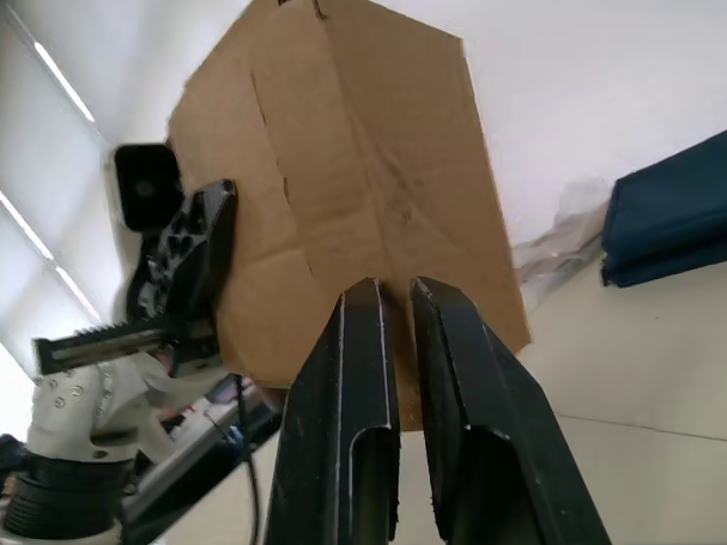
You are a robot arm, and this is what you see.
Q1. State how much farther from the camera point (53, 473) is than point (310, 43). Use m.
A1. 0.14 m

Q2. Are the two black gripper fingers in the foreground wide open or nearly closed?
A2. Nearly closed

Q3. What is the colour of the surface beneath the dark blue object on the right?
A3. White or off-white

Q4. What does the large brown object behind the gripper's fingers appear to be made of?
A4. It appears to be made of cardboard.

